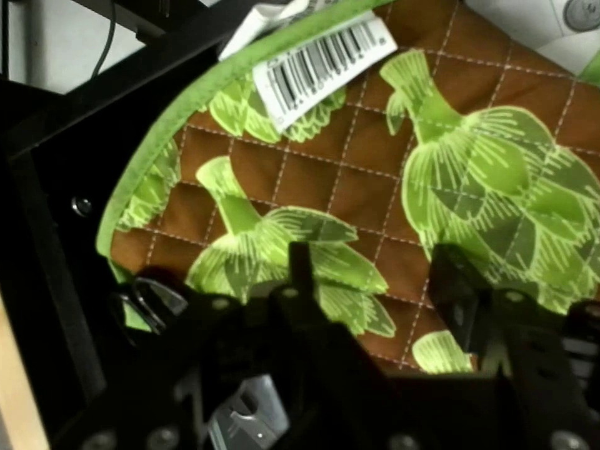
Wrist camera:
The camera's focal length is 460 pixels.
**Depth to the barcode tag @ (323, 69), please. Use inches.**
6.2 inches

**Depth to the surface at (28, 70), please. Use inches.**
44.3 inches

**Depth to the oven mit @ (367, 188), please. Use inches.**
6.6 inches

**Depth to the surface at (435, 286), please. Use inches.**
6.3 inches

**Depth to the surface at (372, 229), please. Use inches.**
6.7 inches

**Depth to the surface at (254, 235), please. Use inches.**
7.1 inches

